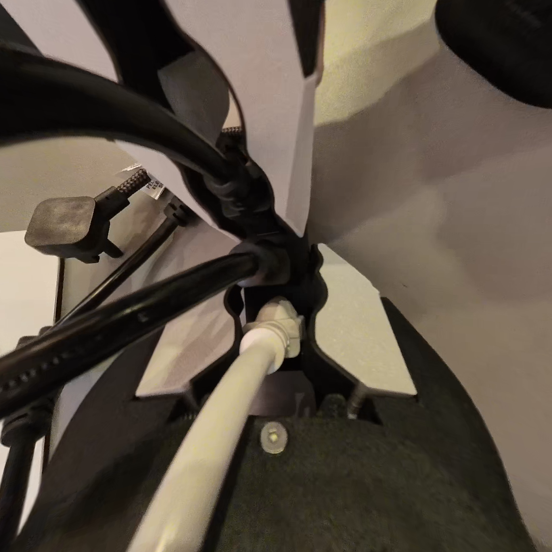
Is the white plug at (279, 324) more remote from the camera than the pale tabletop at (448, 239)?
No
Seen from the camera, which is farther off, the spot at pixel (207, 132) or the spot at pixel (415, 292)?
My answer is the spot at pixel (415, 292).
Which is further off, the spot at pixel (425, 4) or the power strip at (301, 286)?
The spot at pixel (425, 4) is further.
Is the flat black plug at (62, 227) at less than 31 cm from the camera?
Yes
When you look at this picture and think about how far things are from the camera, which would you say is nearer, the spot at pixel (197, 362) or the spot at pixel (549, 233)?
The spot at pixel (197, 362) is the nearer one.
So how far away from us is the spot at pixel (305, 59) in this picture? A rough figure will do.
Looks like 5 cm.
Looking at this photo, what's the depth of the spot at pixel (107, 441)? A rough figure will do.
5 cm from the camera.
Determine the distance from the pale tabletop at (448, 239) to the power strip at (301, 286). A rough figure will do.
About 10 cm, straight-line.
